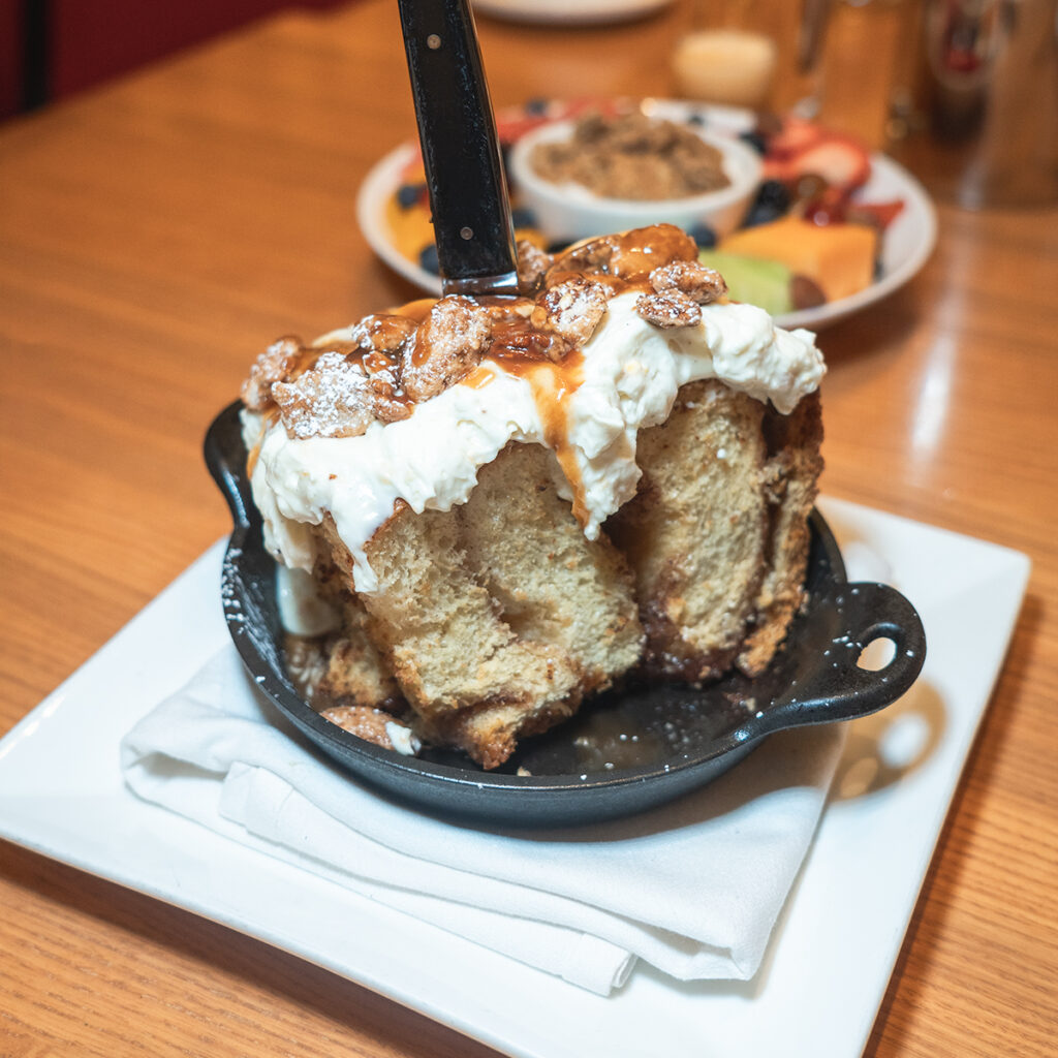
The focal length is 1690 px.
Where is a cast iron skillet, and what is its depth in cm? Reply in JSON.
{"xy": [613, 724], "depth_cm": 51.0}
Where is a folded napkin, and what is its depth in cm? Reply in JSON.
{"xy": [497, 874], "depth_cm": 47.3}
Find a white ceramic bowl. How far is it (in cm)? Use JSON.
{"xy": [629, 214], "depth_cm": 71.6}
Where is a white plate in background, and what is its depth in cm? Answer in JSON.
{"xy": [877, 188], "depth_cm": 75.8}
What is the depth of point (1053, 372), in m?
0.675
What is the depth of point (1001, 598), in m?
0.541
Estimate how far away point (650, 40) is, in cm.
98.1
